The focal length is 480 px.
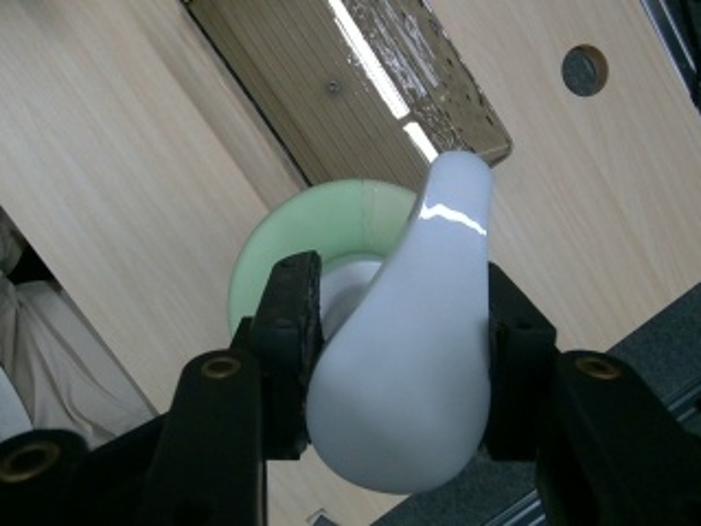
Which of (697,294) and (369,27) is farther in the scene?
(697,294)

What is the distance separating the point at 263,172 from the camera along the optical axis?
423 mm

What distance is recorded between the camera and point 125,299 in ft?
1.357

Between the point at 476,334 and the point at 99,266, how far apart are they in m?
0.403

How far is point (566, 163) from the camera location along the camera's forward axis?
46.7 cm

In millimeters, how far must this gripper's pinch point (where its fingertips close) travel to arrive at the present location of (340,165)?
336

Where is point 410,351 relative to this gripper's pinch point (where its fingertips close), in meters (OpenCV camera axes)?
(0.004, 0.009, -0.029)

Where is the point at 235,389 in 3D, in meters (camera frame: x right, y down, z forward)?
(-0.016, 0.018, 0.066)

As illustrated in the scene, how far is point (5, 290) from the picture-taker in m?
0.464

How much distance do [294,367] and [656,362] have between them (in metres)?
1.397

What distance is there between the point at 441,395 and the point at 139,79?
417 millimetres

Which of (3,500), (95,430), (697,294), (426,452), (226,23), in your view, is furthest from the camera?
(697,294)

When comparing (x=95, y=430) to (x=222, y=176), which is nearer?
(x=222, y=176)

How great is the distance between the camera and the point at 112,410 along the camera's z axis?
1.537 feet

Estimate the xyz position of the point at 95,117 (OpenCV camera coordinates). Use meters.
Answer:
(-0.217, -0.124, 0.399)

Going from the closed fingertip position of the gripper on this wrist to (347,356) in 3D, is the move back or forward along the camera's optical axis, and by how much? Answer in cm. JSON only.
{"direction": "back", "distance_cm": 2.9}

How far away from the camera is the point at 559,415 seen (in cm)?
6.9

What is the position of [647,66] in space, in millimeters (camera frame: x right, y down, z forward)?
(293, -194, 473)

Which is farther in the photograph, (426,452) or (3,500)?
(426,452)

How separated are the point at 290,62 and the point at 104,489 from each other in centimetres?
41.5

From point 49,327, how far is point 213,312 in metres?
0.177

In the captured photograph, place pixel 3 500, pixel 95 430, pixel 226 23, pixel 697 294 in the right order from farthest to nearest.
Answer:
pixel 697 294 > pixel 95 430 > pixel 226 23 > pixel 3 500

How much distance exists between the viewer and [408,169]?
444mm

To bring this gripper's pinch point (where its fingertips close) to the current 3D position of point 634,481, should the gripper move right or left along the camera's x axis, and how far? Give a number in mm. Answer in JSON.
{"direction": "right", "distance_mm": 23}

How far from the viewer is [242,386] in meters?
0.067

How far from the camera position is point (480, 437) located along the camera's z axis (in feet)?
0.276

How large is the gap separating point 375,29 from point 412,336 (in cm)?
41.1
